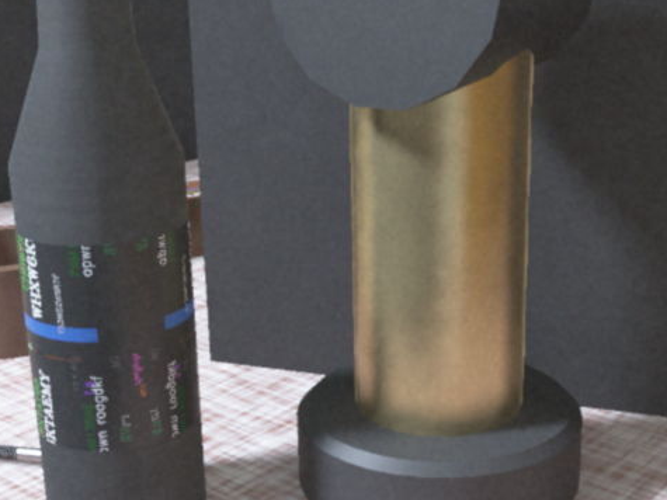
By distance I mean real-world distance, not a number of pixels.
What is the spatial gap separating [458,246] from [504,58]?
0.066 m

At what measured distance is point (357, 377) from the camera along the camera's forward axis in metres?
0.423

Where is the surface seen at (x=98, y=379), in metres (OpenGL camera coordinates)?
(-0.080, -0.045, -0.377)

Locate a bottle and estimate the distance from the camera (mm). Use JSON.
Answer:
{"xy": [103, 243], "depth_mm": 364}

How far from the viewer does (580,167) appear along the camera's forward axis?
1.545ft

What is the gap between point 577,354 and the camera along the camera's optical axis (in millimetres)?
495

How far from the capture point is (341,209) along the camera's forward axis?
1.695 ft

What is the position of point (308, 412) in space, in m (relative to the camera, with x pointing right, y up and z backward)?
(-0.010, -0.063, -0.423)

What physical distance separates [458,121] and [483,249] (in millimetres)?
47

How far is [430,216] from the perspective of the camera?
1.233ft

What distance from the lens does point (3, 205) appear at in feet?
2.941

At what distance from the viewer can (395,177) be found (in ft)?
1.237

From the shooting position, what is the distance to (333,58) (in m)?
0.361
